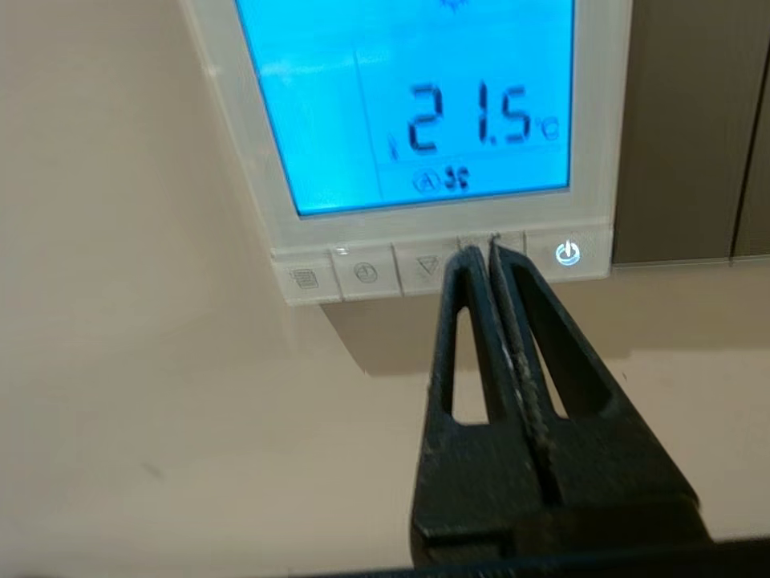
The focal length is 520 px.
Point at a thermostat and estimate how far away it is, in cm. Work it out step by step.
Pixel: (421, 111)
Opposite edges: (237, 152), (618, 152)
Span in the image = 618 - 237 = 381 px
Real span ≈ 8.7 cm
Distance from the camera = focal length * real span / span in the image = 520 * 8.7 / 381 = 11.9 cm
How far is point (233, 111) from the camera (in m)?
0.11
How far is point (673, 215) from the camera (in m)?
0.13
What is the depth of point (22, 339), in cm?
18.5
